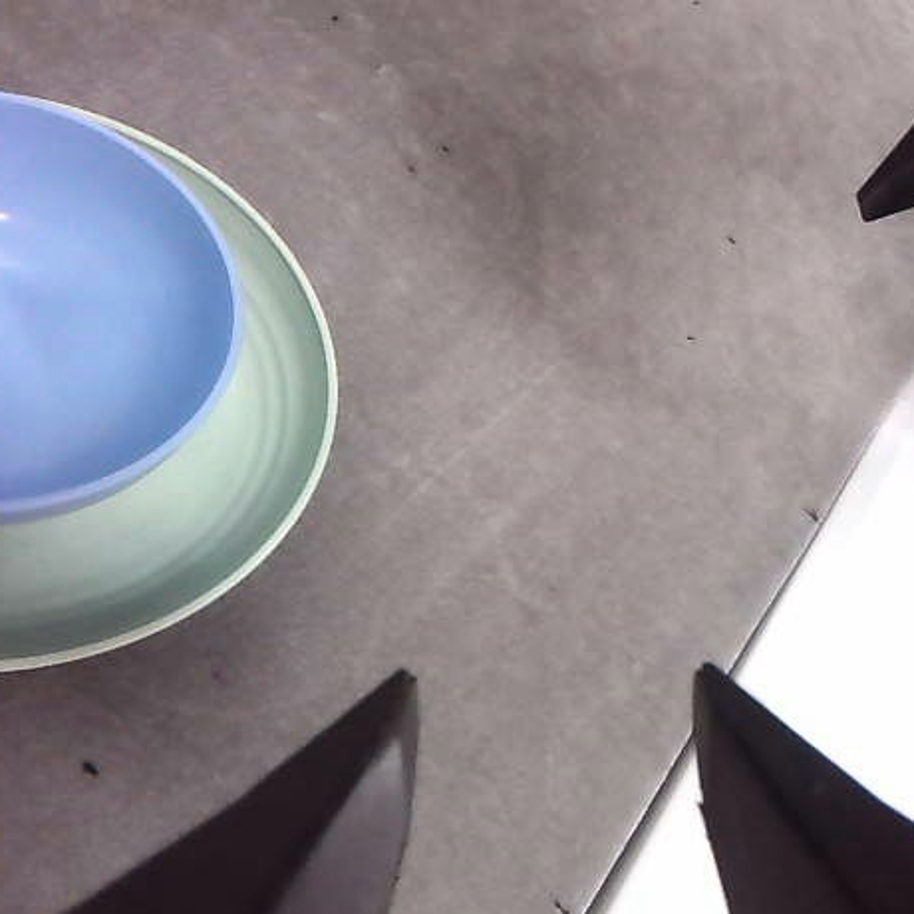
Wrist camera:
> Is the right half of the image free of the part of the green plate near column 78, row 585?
yes
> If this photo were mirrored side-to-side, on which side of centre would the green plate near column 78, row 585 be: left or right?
right
